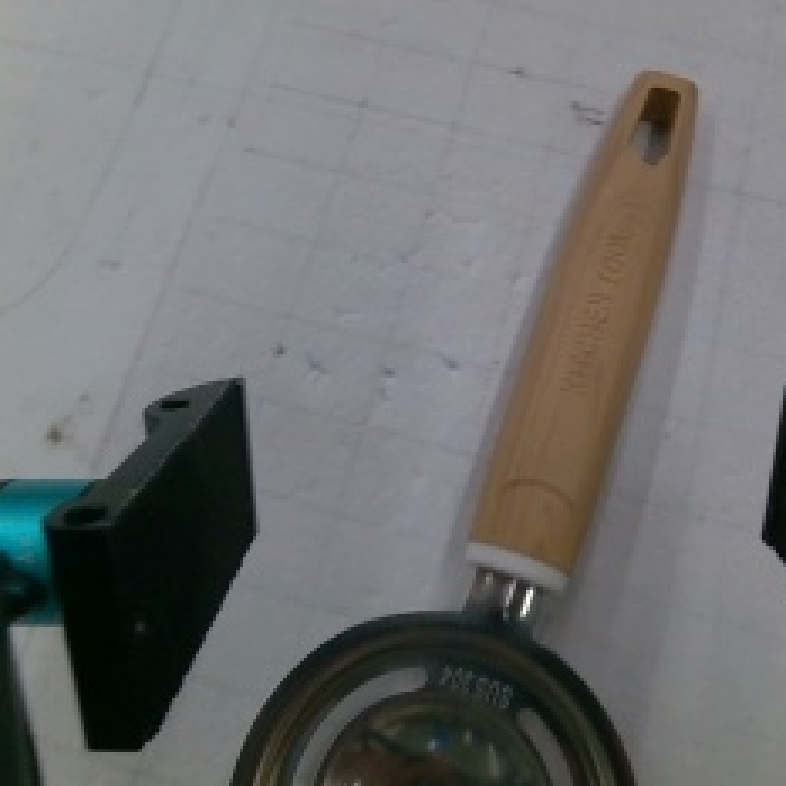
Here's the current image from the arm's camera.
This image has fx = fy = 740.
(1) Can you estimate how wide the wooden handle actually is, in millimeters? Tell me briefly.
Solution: Looks like 22 millimetres.
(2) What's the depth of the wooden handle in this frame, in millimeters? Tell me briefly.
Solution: The wooden handle sits about 144 millimetres away.
